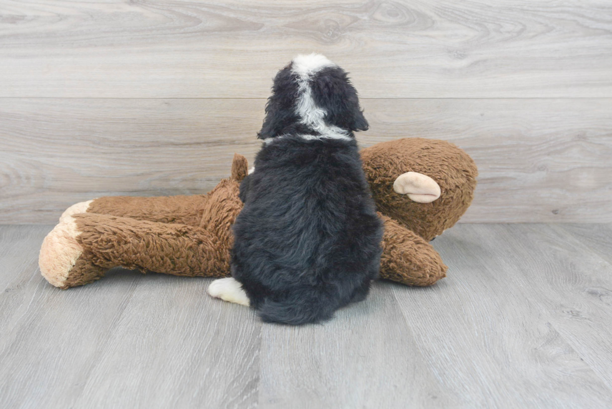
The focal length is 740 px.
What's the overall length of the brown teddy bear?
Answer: 57.5 centimeters
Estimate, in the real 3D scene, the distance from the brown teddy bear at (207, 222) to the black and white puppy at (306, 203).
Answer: 18.4 centimeters
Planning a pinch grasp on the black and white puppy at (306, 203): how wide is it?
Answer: 16.2 centimeters
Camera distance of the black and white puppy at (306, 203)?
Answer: 86.7 centimeters
